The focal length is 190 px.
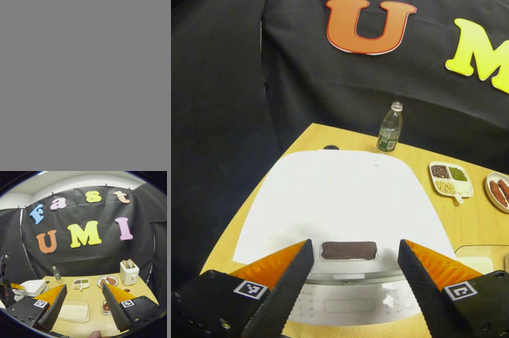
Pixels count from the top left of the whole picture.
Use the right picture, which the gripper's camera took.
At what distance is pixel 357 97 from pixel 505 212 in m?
0.69

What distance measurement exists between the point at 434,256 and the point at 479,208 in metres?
0.43

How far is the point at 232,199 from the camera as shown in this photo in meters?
0.73

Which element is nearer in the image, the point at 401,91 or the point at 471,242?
the point at 471,242

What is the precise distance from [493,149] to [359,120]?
61.9cm

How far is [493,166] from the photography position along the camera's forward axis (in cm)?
63.8

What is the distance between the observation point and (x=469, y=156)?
0.65 metres

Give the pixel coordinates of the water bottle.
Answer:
[390, 128]

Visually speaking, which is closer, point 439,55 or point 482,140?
point 439,55

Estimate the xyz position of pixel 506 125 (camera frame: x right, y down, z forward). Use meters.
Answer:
(0.688, -0.212, 0.498)

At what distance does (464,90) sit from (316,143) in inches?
22.65

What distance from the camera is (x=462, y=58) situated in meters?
0.41

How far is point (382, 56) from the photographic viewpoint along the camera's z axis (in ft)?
1.64

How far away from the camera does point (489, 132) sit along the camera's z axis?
547mm

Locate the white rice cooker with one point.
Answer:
(341,202)

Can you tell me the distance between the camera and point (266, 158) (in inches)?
32.61

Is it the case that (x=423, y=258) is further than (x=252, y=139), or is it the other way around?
(x=252, y=139)

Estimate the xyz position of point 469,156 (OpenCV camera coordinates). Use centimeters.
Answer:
(56.5, -6.4, 65.7)

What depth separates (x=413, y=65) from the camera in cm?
49.3
